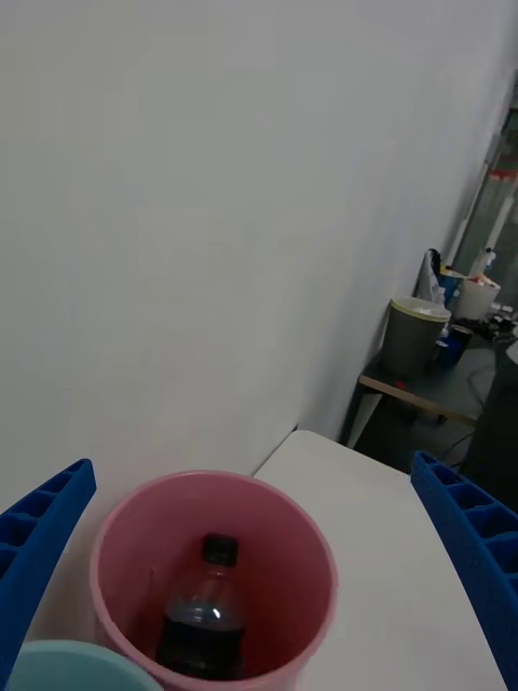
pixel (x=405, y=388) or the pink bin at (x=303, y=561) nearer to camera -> The pink bin at (x=303, y=561).
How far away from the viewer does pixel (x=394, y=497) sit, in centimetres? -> 71.2 cm.
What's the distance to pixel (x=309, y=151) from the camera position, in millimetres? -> 480 mm.
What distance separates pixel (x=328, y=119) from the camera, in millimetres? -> 499 mm.
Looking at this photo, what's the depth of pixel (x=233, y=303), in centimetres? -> 43.7 cm.
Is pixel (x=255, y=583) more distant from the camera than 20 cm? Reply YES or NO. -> YES.
